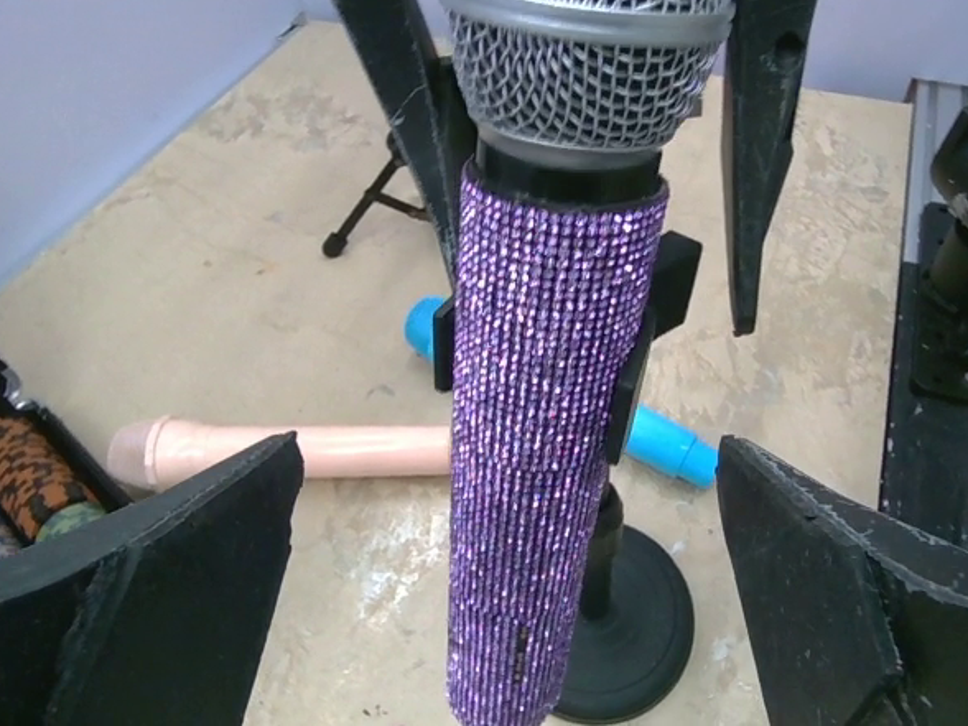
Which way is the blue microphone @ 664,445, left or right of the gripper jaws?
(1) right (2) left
1

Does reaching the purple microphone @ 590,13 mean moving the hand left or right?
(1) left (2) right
2

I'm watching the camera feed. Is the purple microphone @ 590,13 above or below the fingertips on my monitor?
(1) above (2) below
1

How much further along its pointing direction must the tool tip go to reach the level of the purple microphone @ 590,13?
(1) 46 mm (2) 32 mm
2

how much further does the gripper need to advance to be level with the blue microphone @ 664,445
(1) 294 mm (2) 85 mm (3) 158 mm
3

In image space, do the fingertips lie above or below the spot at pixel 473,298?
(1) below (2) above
1

